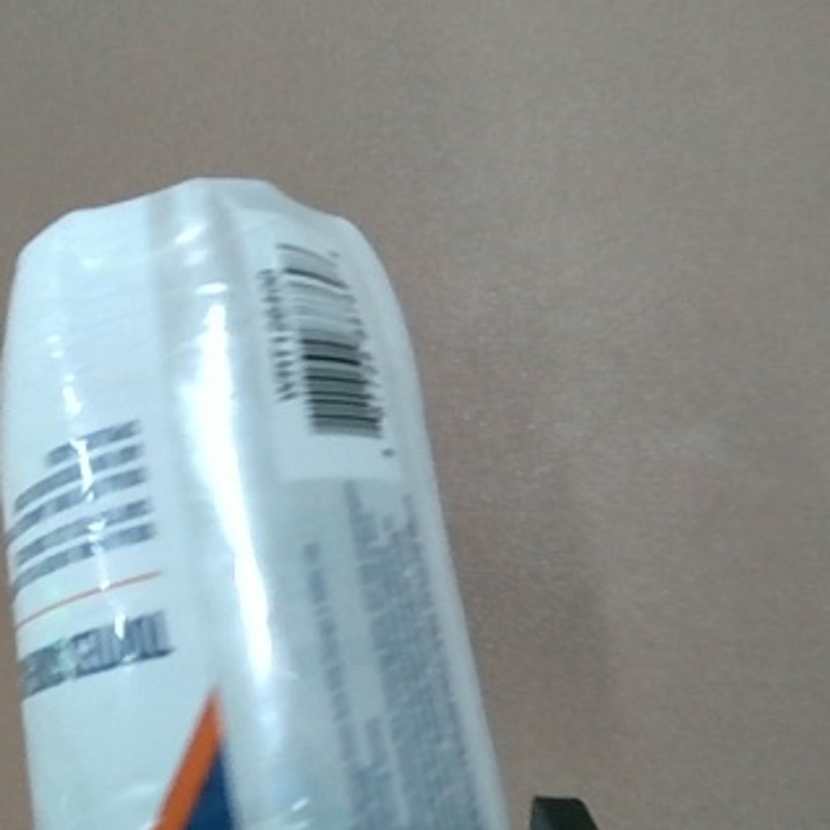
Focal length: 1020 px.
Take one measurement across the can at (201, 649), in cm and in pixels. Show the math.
Actual size: about 6.4 cm
Edges: (19, 671), (462, 619)
Size in pixels = sqrt((462 - 19)^2 + (671 - 619)^2) = 446 px
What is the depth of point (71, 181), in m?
0.241
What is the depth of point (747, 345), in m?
0.205
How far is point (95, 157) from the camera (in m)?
0.242
